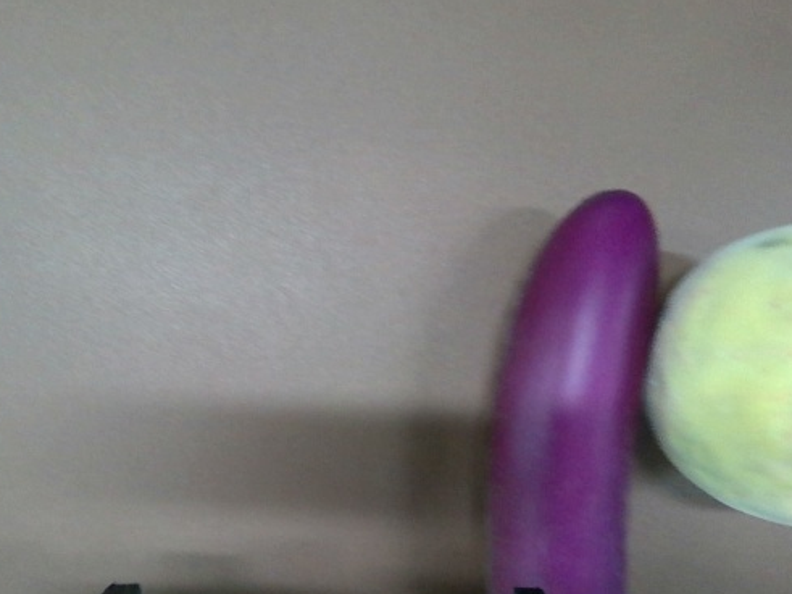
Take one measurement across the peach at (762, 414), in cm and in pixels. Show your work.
Real span ≈ 7.0 cm
Endpoints: (762, 233), (762, 517)
Apparent span = 517 − 233 = 284 px
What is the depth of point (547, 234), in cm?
19.8
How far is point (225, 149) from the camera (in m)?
0.188
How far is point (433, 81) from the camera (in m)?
0.194
